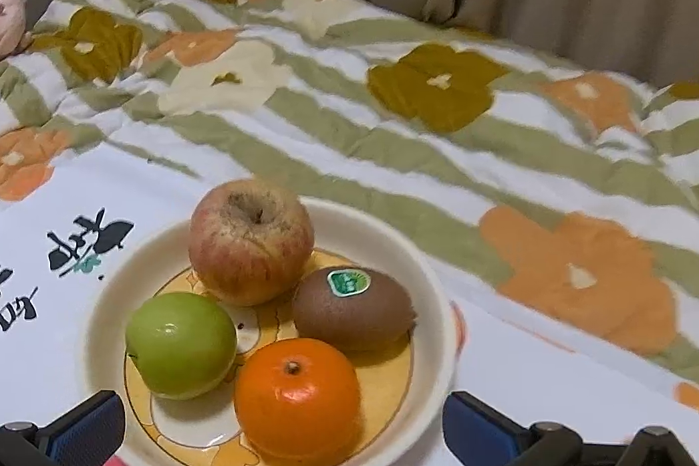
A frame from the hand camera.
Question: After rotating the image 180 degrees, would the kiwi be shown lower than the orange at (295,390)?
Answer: yes

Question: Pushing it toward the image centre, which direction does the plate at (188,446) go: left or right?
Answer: right

